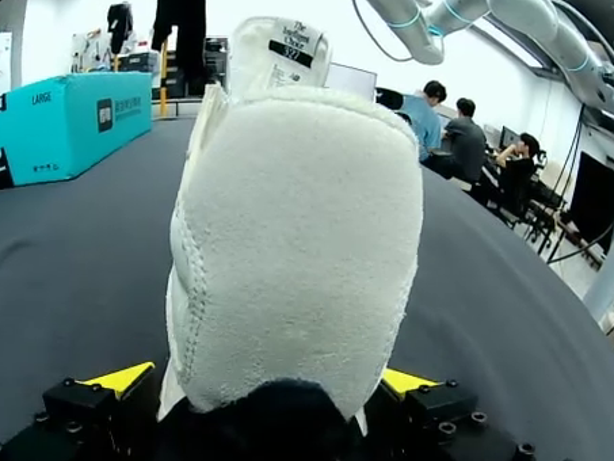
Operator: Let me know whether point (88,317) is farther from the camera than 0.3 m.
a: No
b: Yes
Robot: a
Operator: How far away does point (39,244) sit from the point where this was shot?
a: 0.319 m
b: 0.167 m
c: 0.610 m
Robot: b
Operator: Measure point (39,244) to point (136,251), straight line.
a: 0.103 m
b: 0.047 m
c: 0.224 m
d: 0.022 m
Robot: a
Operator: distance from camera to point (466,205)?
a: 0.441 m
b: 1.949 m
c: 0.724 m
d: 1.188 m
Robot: a
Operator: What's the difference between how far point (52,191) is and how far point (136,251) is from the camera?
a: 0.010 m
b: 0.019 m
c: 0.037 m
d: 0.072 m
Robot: d
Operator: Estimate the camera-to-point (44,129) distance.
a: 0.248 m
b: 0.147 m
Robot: a
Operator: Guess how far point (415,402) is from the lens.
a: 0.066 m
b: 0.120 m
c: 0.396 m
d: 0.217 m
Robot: a
